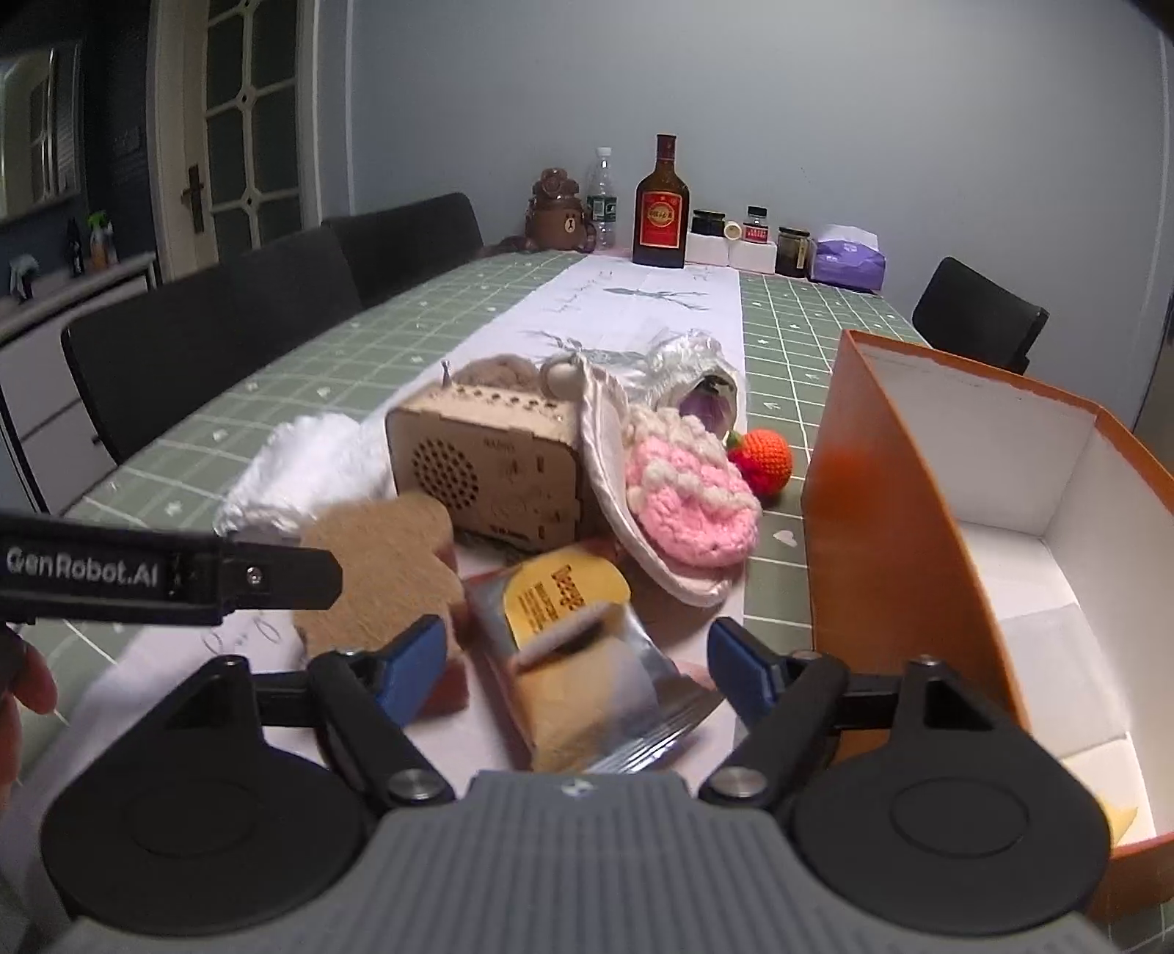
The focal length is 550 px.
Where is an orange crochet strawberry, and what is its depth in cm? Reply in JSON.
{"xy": [767, 459], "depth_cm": 32.1}
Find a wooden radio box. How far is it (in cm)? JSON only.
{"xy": [485, 470], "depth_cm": 27.2}
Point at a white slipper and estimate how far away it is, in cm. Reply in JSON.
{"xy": [625, 520], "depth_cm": 21.2}
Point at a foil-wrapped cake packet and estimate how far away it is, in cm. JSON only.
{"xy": [588, 661], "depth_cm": 18.1}
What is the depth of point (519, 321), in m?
0.630
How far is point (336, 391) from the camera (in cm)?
46.2
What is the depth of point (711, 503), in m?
0.277
